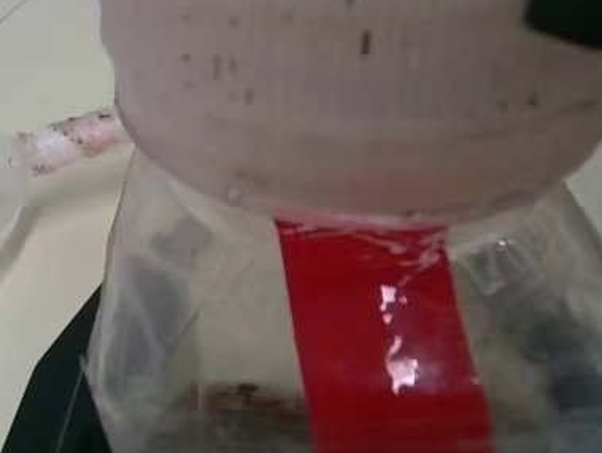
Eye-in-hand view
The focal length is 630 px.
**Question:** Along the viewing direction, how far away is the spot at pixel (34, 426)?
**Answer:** 2.3 in

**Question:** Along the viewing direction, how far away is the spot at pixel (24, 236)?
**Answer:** 9.2 in

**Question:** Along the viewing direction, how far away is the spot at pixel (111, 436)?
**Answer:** 2.4 in

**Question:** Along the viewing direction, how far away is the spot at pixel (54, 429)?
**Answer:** 2.3 in

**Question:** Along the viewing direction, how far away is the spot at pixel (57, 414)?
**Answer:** 2.4 in

